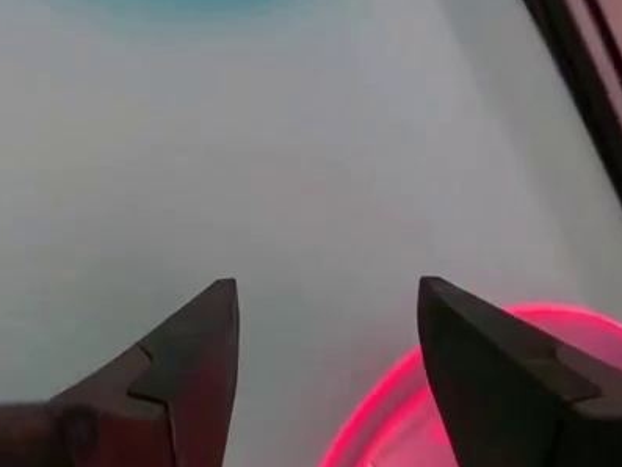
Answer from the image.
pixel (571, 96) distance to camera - 19.0 cm
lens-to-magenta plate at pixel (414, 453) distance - 15.3 cm
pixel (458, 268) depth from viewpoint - 16.6 cm
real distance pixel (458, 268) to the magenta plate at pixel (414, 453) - 5.7 cm
